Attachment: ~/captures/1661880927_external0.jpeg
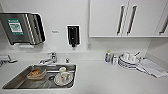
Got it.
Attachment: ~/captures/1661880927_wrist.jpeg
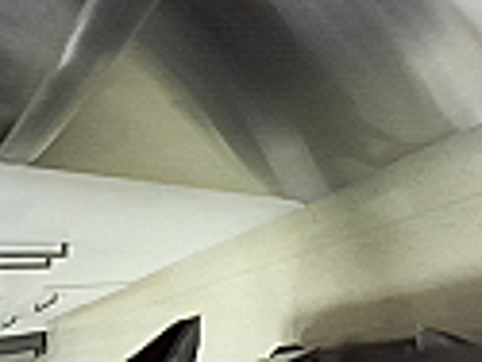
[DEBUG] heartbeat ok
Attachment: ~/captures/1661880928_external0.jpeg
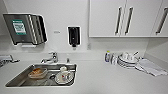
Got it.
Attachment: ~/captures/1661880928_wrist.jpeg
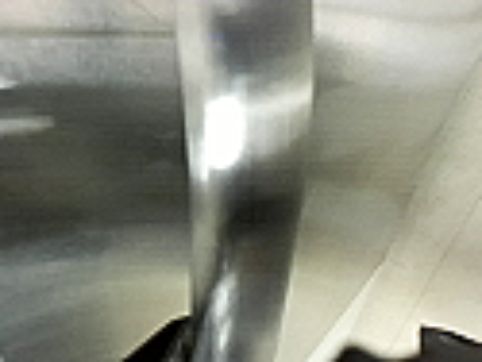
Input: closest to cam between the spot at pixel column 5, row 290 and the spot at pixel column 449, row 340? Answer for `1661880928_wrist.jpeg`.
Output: The spot at pixel column 449, row 340 is nearer the lens.
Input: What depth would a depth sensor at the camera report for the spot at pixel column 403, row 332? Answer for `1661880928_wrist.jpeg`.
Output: 889mm or so.
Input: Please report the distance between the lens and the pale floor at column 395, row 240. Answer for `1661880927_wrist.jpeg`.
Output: Around 792mm.
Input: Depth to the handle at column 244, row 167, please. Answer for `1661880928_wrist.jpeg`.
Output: 102mm, roughly.
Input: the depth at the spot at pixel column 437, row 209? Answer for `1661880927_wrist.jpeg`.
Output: I'd say 739mm.
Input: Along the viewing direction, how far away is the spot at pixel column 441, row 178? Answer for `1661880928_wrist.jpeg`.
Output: It's roughly 723mm from the lens.
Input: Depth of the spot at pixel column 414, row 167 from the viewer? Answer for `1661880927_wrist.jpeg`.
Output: Around 783mm.
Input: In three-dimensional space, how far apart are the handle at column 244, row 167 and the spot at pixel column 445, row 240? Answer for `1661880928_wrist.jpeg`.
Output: About 816mm.
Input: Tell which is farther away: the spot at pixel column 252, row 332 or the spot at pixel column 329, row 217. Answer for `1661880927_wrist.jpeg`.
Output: I'd go with the spot at pixel column 252, row 332.
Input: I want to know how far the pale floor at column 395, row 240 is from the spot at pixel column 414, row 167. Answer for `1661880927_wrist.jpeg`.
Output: About 174mm.
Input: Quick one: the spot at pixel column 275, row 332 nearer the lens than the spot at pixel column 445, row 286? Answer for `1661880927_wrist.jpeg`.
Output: no
